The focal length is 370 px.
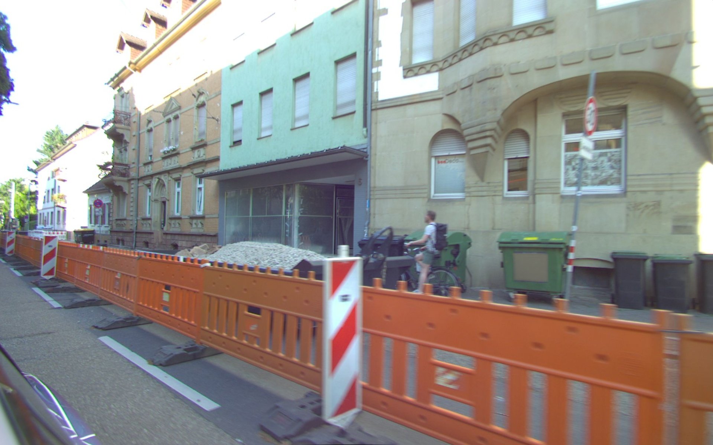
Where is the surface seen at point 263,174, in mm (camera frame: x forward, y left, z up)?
(13967, 3315, 1722)

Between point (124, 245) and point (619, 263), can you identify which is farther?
point (124, 245)

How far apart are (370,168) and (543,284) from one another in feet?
18.1

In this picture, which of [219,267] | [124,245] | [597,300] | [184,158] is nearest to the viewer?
[219,267]

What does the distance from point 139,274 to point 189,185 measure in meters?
14.8

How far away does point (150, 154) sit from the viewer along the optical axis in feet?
79.3

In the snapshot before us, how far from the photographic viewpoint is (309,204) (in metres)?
13.5

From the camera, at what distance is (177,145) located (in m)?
21.1

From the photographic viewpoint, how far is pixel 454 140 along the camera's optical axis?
9963 mm

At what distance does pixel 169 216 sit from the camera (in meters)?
21.1

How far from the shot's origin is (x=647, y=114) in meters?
7.60

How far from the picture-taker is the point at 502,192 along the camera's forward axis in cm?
902

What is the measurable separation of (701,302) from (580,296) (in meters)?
1.96

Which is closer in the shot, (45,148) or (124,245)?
(124,245)

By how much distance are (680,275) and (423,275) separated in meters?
4.43

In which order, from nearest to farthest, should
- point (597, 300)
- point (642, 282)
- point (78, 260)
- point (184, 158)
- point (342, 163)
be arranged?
point (642, 282) < point (597, 300) < point (78, 260) < point (342, 163) < point (184, 158)

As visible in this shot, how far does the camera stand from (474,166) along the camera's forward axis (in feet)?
30.9

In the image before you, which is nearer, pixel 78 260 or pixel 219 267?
pixel 219 267

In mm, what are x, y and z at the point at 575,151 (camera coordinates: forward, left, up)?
(8427, -5113, 1549)

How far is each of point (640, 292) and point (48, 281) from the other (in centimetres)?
1527

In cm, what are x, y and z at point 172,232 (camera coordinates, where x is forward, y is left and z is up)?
(2075, 1000, -60)

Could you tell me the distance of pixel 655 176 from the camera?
24.4ft

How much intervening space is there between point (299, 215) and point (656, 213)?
32.8ft
